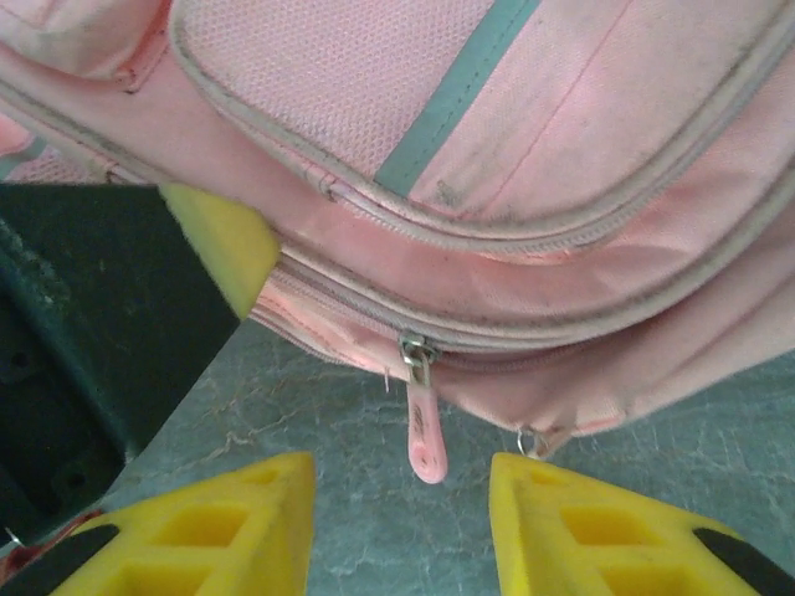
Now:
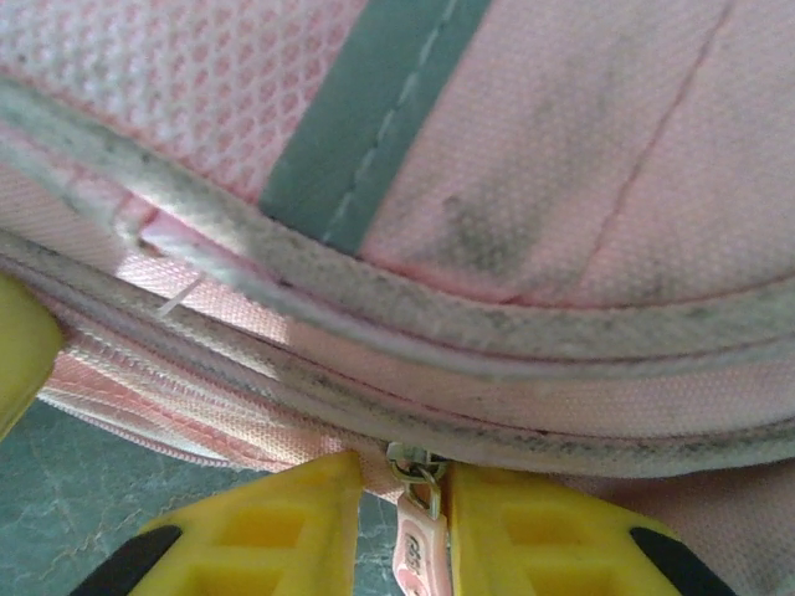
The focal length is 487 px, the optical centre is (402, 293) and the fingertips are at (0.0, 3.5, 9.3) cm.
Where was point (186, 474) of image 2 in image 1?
[293, 366]
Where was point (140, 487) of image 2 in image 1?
[263, 373]
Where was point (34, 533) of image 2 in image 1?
[194, 398]
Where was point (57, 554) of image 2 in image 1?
[205, 412]
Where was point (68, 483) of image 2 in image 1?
[217, 369]
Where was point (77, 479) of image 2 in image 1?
[223, 367]
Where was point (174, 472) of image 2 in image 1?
[284, 364]
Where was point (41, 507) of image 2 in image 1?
[199, 383]
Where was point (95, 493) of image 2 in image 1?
[233, 376]
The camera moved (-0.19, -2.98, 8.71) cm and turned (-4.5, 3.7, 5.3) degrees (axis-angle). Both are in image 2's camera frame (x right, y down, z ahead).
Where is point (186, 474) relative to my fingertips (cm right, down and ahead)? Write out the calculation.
Match in image 1: (293, 366)
Lens distortion: small
Without the rotation = (293, 366) rotated by (4.5, -3.7, -5.3) degrees = (266, 339)
Disparity in y = 339 − 474 = -135 px
Pixels from centre = 339 − 293 = 46 px
Depth = (focal length × move down − pixels from centre × move ahead) / disparity = (487 × (-2.98) − 46 × 8.71) / (-135) = (-1451.26 − 400.66) / (-135) = -1851.92 / (-135) = 13.7 cm
Right of the camera = (x − centre x) × depth / focal length = (186 − 402) × 13.7 / 487 = -6.1 cm
Down from the camera = (y − centre y) × depth / focal length = (474 − 293) × 13.7 / 487 = 5.1 cm
From the fingertips = (right, down, depth) − fingertips = (-6.1, 5.1, 13.7) − (0.0, 3.5, 9.3) = (-6.1, 1.6, 4.4) cm
Would closing now pinch that exact spot? no
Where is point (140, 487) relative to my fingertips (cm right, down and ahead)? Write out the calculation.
Match in image 1: (263, 373)
Lens distortion: small
Without the rotation = (263, 373) rotated by (4.5, -3.7, -5.3) degrees = (236, 349)
Disparity in y = 349 − 487 = -138 px
Pixels from centre = 349 − 293 = 56 px
Depth = (focal length × move down − pixels from centre × move ahead) / disparity = (487 × (-2.98) − 56 × 8.71) / (-138) = (-1451.26 − 487.76) / (-138) = -1939.02 / (-138) = 14.1 cm
Right of the camera = (x − centre x) × depth / focal length = (140 − 402) × 14.1 / 487 = -7.6 cm
Down from the camera = (y − centre y) × depth / focal length = (487 − 293) × 14.1 / 487 = 5.6 cm
From the fingertips = (right, down, depth) − fingertips = (-7.6, 5.6, 14.1) − (0.0, 3.5, 9.3) = (-7.6, 2.1, 4.8) cm
Would closing now pinch that exact spot? no
